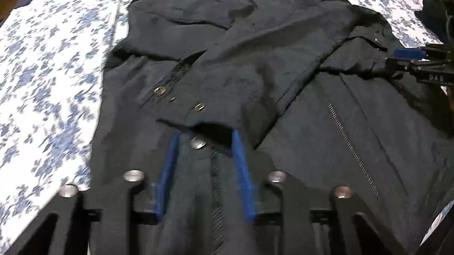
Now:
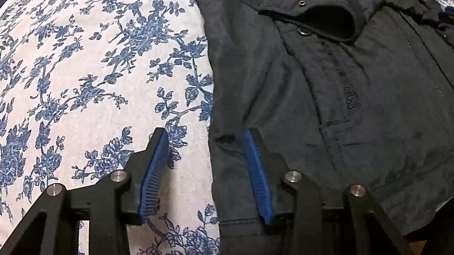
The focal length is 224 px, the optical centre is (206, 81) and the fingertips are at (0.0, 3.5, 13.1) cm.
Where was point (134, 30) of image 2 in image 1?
[55, 137]
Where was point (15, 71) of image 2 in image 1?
out of view
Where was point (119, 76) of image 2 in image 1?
[41, 189]
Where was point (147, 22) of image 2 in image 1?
[65, 129]
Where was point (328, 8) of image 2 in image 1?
[212, 125]
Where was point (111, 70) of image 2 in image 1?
[37, 182]
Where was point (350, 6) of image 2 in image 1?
[239, 118]
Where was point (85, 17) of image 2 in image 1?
[20, 117]
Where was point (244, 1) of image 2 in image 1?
[143, 108]
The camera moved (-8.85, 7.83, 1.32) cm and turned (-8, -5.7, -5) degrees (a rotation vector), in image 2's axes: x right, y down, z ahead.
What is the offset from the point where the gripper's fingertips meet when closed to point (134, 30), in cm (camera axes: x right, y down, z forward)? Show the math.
Match in image 1: (55, 137)
Lens distortion: too large to triangulate
Depth by eye ~ 22.8 cm
Right of the camera ~ -7.8 cm
Down from the camera ~ -5.5 cm
From the fingertips = (right, down, depth) - fingertips = (-7.8, -5.5, 22.8) - (0.0, 3.5, 13.1) = (-7.8, -9.0, 9.7) cm
Would closing now pinch that exact spot? no
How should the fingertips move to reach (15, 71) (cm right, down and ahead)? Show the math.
Match in image 1: out of view, so can't triangulate
Depth by eye ~ 19.5 cm
Right of the camera ~ -23.0 cm
Down from the camera ~ -1.2 cm
From the fingertips = (right, down, depth) - fingertips = (-23.0, -1.2, 19.5) - (0.0, 3.5, 13.1) = (-23.0, -4.7, 6.4) cm
Would closing now pinch that exact spot? no
